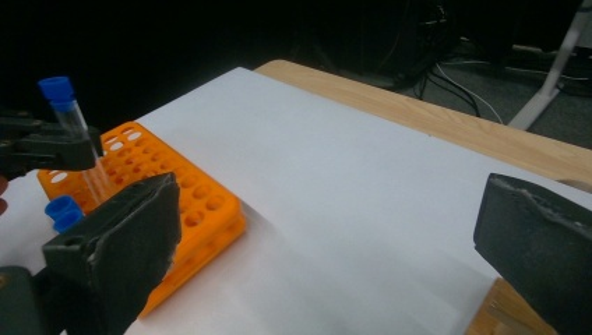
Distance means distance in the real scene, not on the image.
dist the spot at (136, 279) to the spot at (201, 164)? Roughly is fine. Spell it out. Thirty-four centimetres.
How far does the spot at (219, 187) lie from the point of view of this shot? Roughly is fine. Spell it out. Twenty-nine centimetres.
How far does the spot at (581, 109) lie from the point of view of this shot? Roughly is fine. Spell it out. One hundred thirty-one centimetres.
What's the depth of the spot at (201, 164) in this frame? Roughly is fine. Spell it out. Forty centimetres.
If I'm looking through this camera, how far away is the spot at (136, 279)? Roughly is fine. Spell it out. Seven centimetres.
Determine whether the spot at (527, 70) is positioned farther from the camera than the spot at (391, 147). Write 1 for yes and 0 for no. 1
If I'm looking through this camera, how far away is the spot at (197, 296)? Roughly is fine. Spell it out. Twenty-six centimetres.
